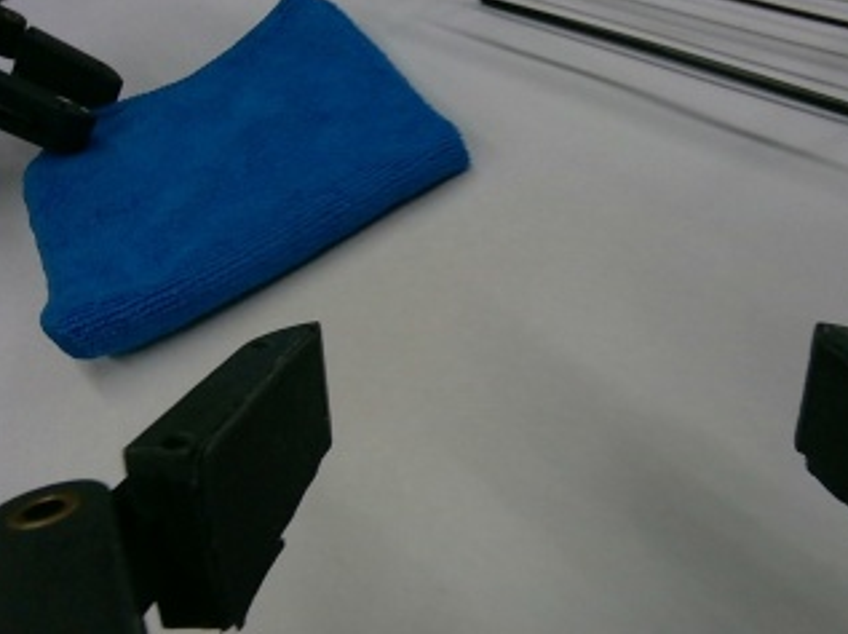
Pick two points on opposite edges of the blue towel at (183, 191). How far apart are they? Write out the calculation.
Actual span ≈ 15.8 cm
Opposite edges: (45, 272), (395, 70)
Span in the image = √((395 - 45)² + (272 - 70)²) = 404 px
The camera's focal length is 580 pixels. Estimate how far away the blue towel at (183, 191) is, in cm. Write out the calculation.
Depth = focal length · actual span / span in the image = 580 · 15.8 / 404 = 22.7 cm
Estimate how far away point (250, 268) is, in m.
0.205
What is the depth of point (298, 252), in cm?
21.0
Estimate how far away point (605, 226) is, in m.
0.199
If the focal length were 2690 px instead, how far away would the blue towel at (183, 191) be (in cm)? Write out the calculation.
Depth = focal length · actual span / span in the image = 2690 · 15.8 / 404 = 105.2 cm
